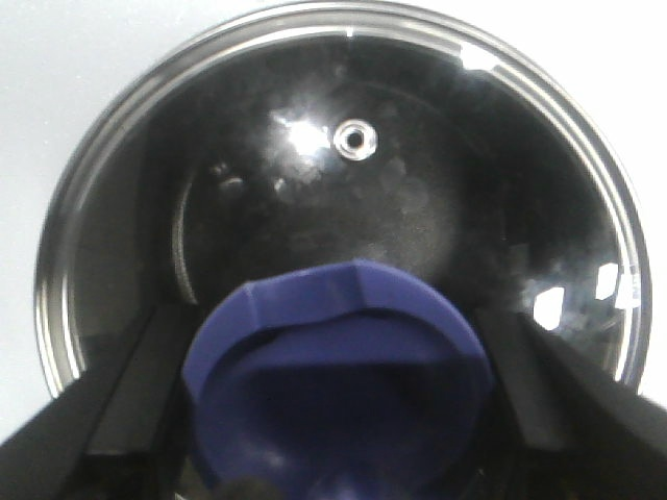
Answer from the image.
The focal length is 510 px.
What distance is the spot at pixel [134, 295] from the camera at? Looks like 19.4 centimetres.
Find the depth of the spot at pixel [21, 330]. 24.7 centimetres.
Camera-to-spot at pixel [188, 249] range? The camera is 23.7 centimetres from the spot at pixel [188, 249].
Is it the spot at pixel [591, 88] or the spot at pixel [262, 381] that's closer to the camera? The spot at pixel [262, 381] is closer to the camera.
The spot at pixel [113, 424] — depth? The depth is 7.6 centimetres.
Roughly how far is the spot at pixel [21, 330] from the spot at pixel [452, 202] in the actual scene? They're about 21.3 centimetres apart.
Can you tell how far the spot at pixel [452, 202] is from the camera? Roughly 23.2 centimetres from the viewpoint.
